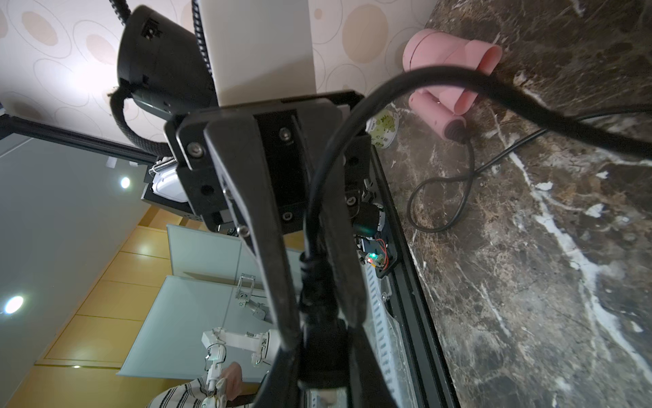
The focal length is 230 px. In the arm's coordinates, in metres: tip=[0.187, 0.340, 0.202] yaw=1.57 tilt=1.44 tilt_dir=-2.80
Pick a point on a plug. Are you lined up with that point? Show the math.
Plug: at (319, 332)
Where the gripper would land, going straight down: (612, 368)
Gap right in the picture ≈ 0.016 m (measured in the arm's xy plane; from this camera angle, the point appears left of the landing spot)
Gap up in the picture ≈ -0.005 m (measured in the arm's xy plane; from this camera angle, the point appears above the landing spot)
Picture right, in the arm's axes = (cos(yaw), sin(yaw)) = (cos(1.57), sin(1.57)) = (0.001, 1.000)
Picture up, in the arm's axes = (-sin(yaw), cos(yaw)) = (-1.000, 0.001)
Move = gap right × picture right + gap up × picture up = 0.016 × (0.001, 1.000) + (-0.005) × (-1.000, 0.001) = (0.005, 0.016) m
New position = tip + move = (0.187, 0.340) + (0.005, 0.016) = (0.192, 0.356) m
Distance to move = √(0.005² + 0.016²) = 0.017 m
Lined up (within 0.02 m)? 0.017 < 0.02, so yes
